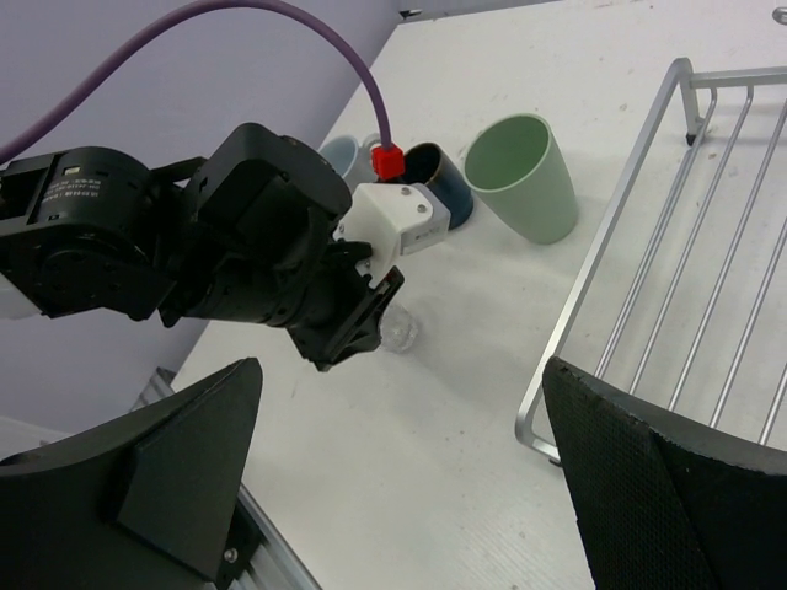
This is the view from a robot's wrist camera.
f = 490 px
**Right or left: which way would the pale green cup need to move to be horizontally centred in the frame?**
Left.

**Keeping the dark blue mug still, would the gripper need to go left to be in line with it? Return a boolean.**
False

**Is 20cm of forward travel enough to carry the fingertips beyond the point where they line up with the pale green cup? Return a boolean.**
False

